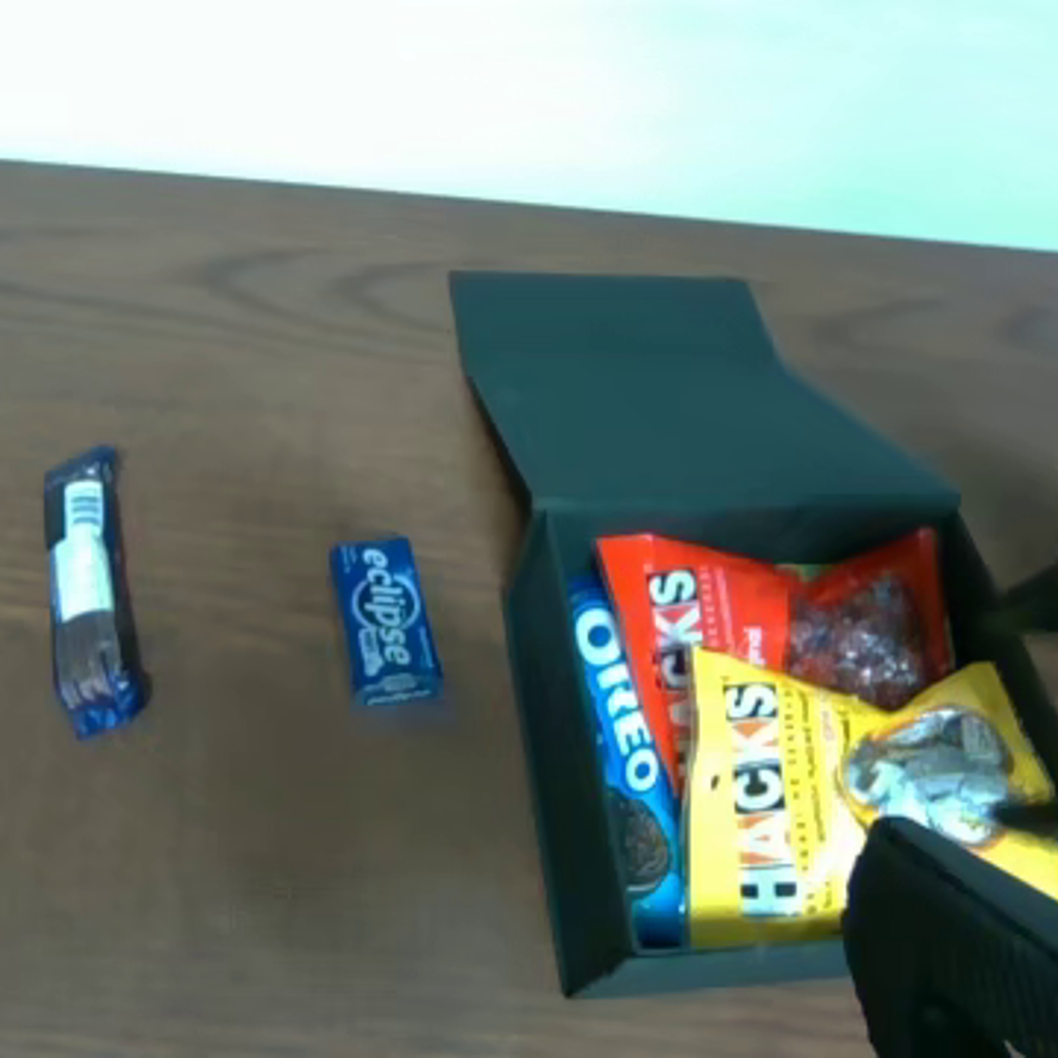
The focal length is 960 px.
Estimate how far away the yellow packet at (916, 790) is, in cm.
37.7
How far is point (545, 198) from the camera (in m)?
0.667
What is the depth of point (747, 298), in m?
0.620
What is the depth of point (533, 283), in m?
0.607
